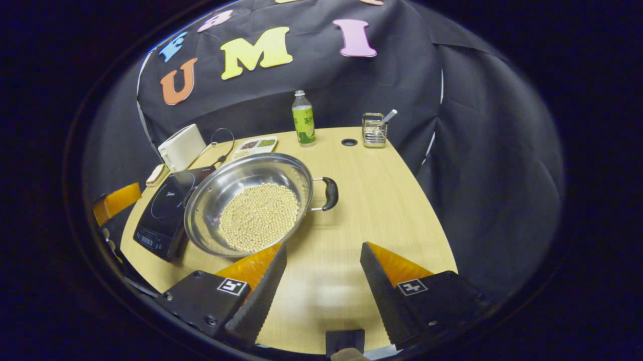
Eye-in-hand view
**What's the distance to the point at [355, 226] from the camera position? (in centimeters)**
I'd estimate 28.3 centimeters.

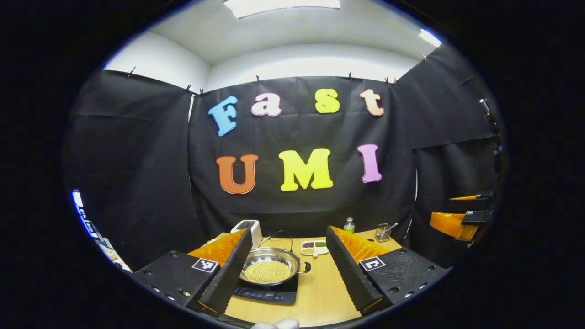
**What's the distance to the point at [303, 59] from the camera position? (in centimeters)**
I'd estimate 103.2 centimeters.

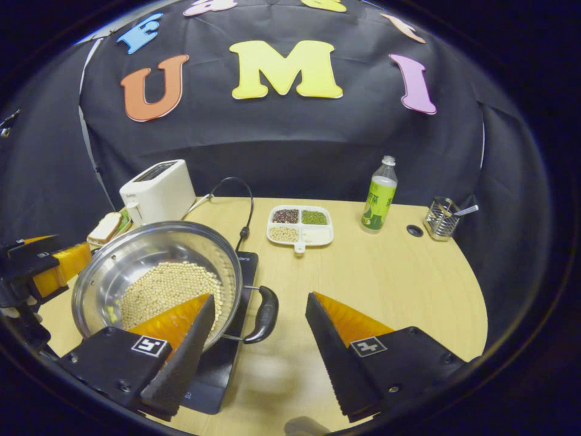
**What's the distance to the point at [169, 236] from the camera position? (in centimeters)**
I'd estimate 27.2 centimeters.

